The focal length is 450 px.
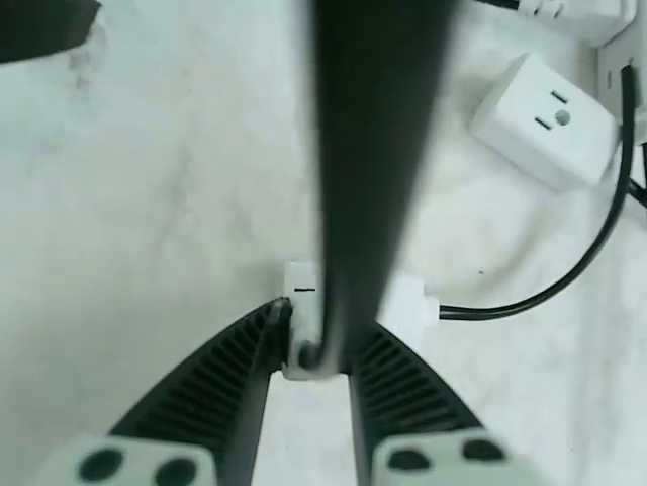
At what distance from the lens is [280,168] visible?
0.171 metres

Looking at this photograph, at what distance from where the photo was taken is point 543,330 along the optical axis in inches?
6.87

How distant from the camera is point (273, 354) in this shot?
11.6cm

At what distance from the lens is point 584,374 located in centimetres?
17.4

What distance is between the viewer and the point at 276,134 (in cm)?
17.3

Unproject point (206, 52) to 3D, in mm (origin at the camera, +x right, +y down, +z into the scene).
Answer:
(-48, -72, 173)

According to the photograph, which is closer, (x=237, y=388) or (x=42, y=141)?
(x=237, y=388)

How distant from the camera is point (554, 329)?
175 mm

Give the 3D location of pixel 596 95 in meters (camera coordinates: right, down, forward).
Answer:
(0.107, -0.060, 0.186)

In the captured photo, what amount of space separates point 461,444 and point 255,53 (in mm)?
154

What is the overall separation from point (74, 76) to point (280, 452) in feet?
0.509

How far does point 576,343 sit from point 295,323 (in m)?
0.117

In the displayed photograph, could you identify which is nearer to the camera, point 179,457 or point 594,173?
point 179,457

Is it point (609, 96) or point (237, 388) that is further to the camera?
point (609, 96)

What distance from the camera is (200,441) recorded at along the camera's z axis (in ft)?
0.261

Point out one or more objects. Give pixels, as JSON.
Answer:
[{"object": "small white plastic plug block", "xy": [301, 288]}]

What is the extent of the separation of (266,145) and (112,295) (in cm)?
7.7

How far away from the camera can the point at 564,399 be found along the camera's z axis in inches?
6.80
